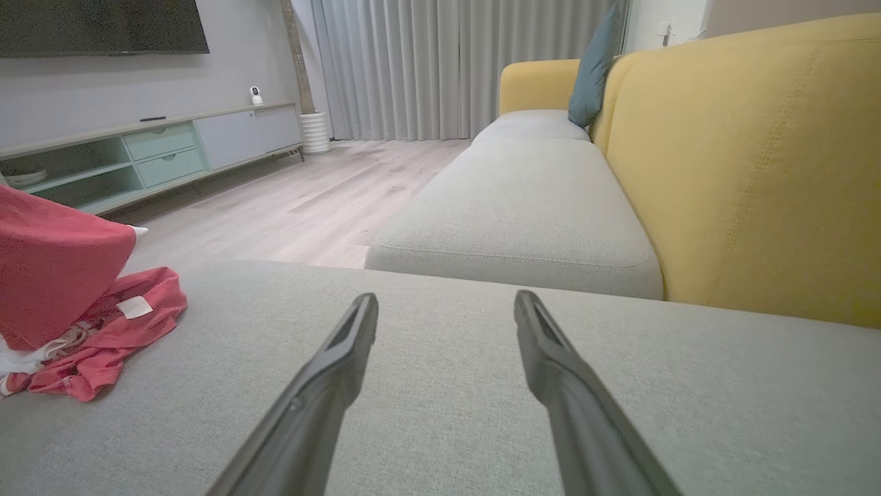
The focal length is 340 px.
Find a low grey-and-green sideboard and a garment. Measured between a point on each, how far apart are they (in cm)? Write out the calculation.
Low grey-and-green sideboard: at (111, 166), depth ~ 172.3 cm
Garment: at (74, 376), depth ~ 32.3 cm
Difference in the image plane ~ 153.3 cm
Depth difference = 172.3 - 32.3 = 140.0 cm
Straight-line distance = sqrt(difference in the image plane**2 + depth difference**2) = sqrt(153.3**2 + 140.0**2) = 207.6 cm
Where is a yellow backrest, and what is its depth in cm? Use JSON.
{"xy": [735, 133], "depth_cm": 43.3}
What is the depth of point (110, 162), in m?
1.802
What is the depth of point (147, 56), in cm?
209.4
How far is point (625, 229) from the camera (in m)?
0.650
